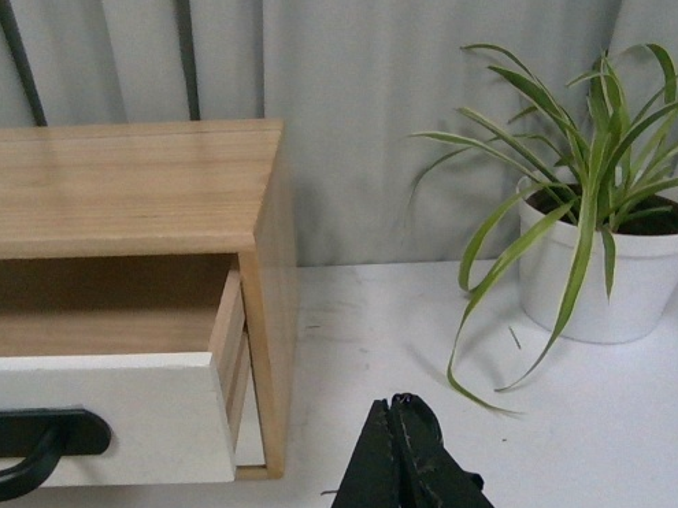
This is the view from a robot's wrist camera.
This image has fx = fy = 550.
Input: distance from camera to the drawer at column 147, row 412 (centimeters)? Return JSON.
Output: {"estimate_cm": 23.6}
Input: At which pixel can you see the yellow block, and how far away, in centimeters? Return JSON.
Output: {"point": null, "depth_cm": null}
